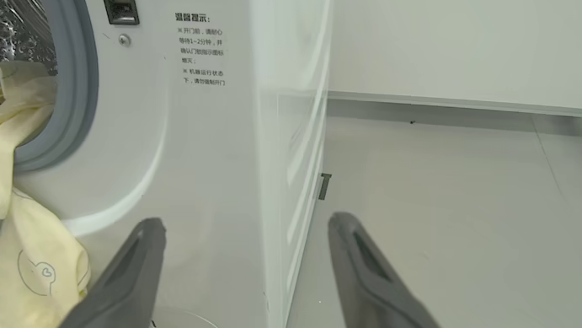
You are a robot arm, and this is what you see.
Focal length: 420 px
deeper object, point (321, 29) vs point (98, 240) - point (321, 29)
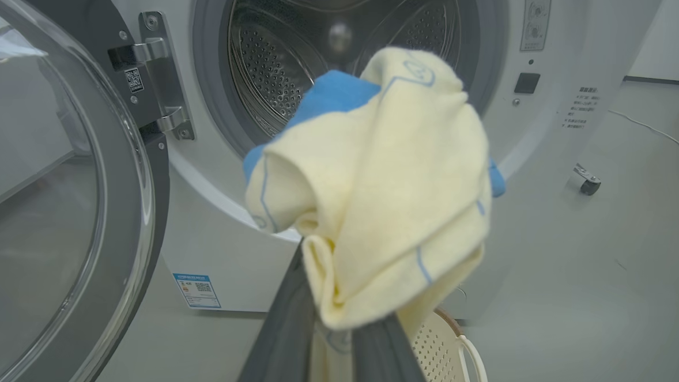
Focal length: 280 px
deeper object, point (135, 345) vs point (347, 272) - point (135, 345)
